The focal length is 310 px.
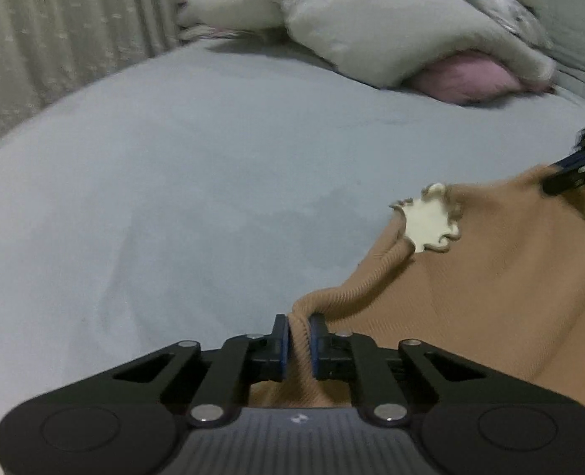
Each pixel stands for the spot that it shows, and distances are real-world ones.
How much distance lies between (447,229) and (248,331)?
160 millimetres

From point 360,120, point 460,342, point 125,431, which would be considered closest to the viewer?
point 125,431

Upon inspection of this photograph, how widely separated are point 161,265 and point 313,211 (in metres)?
0.135

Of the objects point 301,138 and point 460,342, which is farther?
point 301,138

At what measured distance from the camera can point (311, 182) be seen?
0.980 feet

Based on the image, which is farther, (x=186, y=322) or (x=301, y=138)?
(x=301, y=138)

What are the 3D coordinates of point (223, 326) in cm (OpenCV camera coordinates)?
(-4.5, 5.8, 19.6)

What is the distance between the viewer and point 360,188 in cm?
28.5

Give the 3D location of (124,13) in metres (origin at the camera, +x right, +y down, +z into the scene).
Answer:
(-1.049, -1.400, 1.373)

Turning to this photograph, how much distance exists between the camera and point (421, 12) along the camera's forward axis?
1.240 ft

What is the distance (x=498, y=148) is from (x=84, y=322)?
0.482 meters

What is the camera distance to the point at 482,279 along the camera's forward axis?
18.9 cm

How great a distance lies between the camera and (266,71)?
2.076ft

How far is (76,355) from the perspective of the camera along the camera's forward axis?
0.184 m

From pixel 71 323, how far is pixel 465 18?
0.656 m

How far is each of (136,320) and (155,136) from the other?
33.4 centimetres

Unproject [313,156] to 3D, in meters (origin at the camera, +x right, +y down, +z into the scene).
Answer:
(0.022, -0.088, 0.334)

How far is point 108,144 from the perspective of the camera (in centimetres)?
45.7

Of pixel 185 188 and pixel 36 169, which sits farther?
pixel 36 169

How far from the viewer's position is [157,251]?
25.4cm

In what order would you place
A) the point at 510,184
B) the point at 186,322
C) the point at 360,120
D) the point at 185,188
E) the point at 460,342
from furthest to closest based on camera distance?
the point at 360,120
the point at 185,188
the point at 510,184
the point at 186,322
the point at 460,342

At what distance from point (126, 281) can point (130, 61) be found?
79.47 inches

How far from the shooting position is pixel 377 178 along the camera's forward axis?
29.4cm
